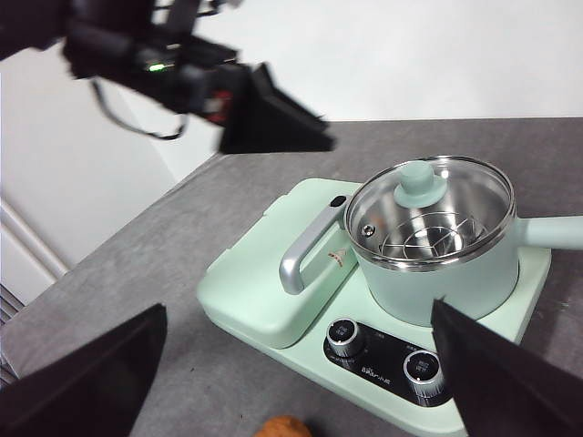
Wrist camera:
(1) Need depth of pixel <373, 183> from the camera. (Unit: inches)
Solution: Close to 17.3 inches.
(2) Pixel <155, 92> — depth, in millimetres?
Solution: Maybe 314 millimetres.
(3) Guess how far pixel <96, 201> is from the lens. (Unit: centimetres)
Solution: The depth is 140.9 centimetres.
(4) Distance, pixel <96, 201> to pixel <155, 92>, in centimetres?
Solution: That's roughly 124.1 centimetres.
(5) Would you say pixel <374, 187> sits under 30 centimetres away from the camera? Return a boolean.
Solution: False
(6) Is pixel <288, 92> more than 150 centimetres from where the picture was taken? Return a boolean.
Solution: False
